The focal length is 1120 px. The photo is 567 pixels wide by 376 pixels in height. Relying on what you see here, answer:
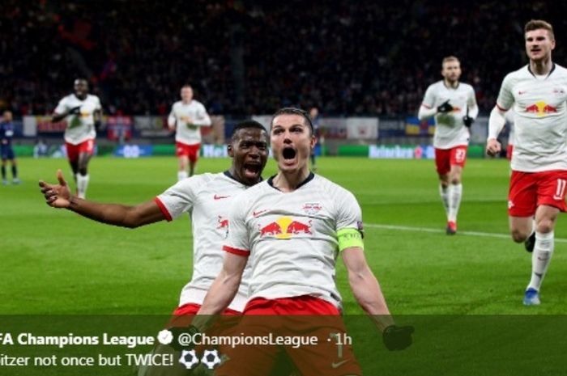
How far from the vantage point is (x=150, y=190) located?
2803cm

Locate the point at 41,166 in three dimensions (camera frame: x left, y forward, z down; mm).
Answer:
(9025, 41812, -786)

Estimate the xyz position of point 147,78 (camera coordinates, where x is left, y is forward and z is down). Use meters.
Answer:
(7.43, 61.31, -5.99)

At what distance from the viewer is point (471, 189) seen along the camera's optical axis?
28547mm

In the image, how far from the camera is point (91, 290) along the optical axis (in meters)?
11.7

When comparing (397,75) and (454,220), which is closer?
(454,220)

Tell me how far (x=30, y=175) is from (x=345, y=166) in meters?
11.4

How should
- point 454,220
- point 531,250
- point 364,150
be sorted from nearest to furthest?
point 531,250, point 454,220, point 364,150

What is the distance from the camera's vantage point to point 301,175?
5953 millimetres

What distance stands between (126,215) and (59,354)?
183cm

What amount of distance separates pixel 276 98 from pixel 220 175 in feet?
172

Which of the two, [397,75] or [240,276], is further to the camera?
[397,75]

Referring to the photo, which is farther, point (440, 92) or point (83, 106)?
point (83, 106)

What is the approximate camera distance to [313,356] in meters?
5.52

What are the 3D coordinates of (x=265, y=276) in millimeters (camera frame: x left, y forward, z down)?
(95, 5812, 462)

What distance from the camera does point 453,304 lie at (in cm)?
1064

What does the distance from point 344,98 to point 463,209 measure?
37256mm

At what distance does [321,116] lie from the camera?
2158 inches

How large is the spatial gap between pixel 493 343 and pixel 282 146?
3.64 metres

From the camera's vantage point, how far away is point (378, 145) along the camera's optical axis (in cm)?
5212

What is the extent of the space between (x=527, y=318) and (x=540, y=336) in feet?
2.86

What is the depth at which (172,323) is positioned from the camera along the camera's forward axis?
6855 mm

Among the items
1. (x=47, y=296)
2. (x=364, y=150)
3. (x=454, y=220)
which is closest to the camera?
(x=47, y=296)
